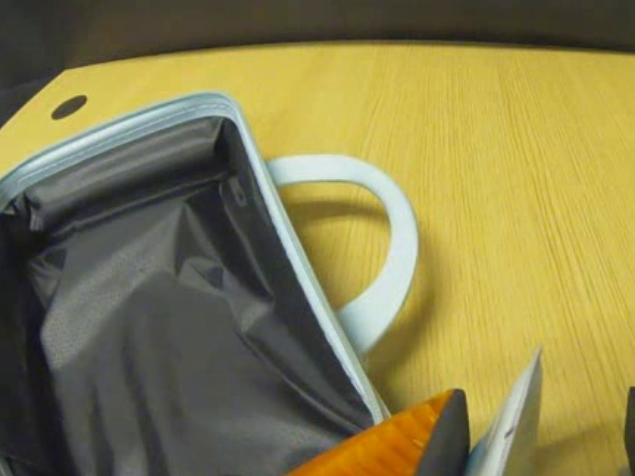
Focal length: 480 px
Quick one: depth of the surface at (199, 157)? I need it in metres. The surface at (199, 157) sits about 0.345 metres away.
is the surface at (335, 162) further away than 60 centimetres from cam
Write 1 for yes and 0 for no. 0
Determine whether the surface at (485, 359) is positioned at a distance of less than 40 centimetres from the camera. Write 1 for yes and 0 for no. 1
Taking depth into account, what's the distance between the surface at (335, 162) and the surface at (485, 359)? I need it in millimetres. The distance is about 154 millimetres.
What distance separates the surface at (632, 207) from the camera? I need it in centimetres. The camera is 27.7 centimetres from the surface at (632, 207).
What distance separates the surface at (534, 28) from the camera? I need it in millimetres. The depth is 476 millimetres.
